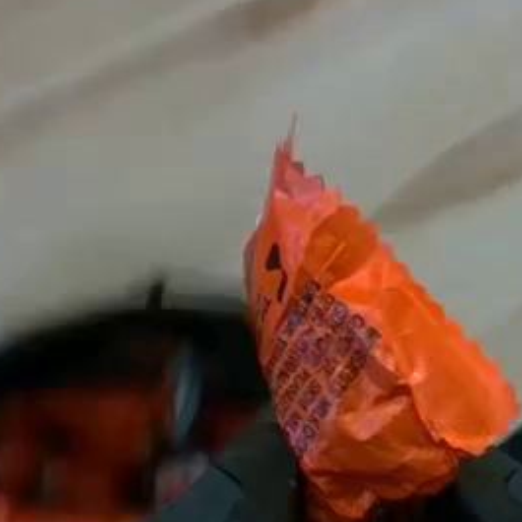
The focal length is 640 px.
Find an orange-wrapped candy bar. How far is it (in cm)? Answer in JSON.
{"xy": [394, 398], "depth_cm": 6.9}
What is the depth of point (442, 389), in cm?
7.0
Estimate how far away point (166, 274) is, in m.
0.256
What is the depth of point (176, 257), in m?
0.257
